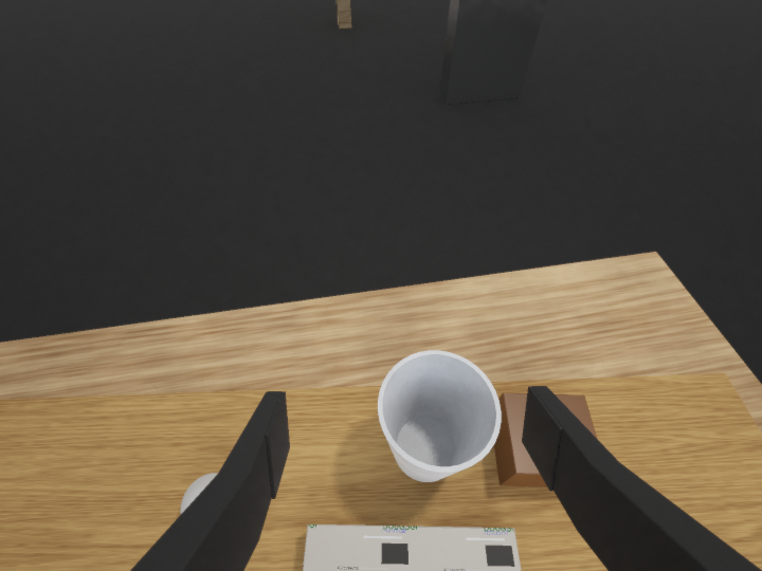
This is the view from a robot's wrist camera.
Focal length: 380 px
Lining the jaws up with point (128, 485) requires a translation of 8.1 in left and 7.0 in down.
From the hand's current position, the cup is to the right.
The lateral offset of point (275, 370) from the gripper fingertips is 4.0 in left.
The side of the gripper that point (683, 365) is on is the right.
